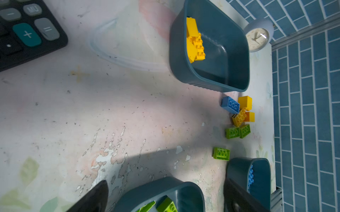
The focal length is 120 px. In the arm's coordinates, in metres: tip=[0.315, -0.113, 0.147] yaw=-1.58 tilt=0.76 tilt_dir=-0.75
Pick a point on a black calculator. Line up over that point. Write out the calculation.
Black calculator: pixel (27, 33)
Spot straight below the gripper: (121, 150)
Gap right in the image ≈ -0.116 m
Gap up in the image ≈ 0.147 m
Image right, in the arm's axes = (cos(yaw), sin(yaw)) = (cos(-1.58), sin(-1.58)) = (-0.009, -1.000)
Image up, in the arm's axes = (-sin(yaw), cos(yaw)) = (1.000, -0.009)
Move = gap right × image right + gap up × image up = -0.116 × (-0.009, -1.000) + 0.147 × (1.000, -0.009) = (0.148, 0.115) m
Goal = tip + move = (0.315, -0.113) + (0.148, 0.115) = (0.463, 0.002) m
Distance to move = √(0.148² + 0.115²) = 0.187 m
Already lined up (within 0.02 m)? 0.187 ≥ 0.02, so no
